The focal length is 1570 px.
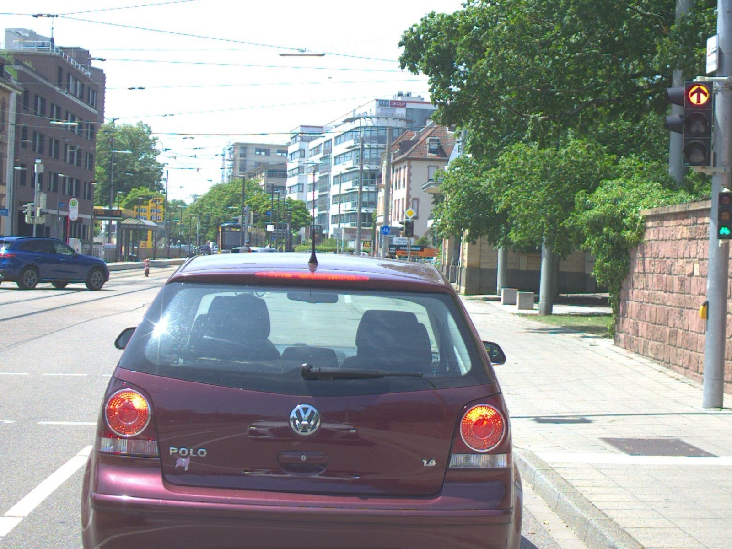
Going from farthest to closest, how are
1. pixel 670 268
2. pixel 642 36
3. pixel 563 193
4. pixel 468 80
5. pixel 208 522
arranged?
pixel 563 193 → pixel 468 80 → pixel 642 36 → pixel 670 268 → pixel 208 522

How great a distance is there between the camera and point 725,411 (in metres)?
15.1

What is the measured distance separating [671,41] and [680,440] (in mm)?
15433

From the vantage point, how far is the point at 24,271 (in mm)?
48050

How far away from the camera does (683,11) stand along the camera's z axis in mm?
27455

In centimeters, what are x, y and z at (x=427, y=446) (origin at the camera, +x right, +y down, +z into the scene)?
(21, 59, 540)

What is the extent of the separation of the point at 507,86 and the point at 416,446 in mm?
25102

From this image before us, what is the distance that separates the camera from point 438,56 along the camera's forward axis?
28585 millimetres

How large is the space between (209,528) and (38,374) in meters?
12.4

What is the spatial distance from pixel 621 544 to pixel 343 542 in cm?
293

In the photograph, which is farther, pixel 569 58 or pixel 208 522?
pixel 569 58

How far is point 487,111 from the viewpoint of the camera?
31.5 meters

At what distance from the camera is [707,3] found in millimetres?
24740

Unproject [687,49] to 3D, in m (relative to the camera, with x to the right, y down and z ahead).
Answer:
(4.82, -3.34, 23.49)

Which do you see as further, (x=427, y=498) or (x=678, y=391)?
(x=678, y=391)

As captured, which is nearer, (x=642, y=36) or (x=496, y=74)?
(x=642, y=36)

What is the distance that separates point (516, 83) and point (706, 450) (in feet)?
50.2

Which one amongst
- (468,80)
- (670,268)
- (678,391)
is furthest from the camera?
(468,80)

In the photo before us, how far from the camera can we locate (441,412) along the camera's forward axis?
17.9 ft

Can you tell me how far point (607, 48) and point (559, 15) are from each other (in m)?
1.74

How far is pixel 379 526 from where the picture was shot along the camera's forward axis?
530 centimetres

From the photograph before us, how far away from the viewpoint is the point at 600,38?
2734 centimetres

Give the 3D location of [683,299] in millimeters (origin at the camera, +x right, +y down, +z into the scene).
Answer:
(4060, 319, 20083)
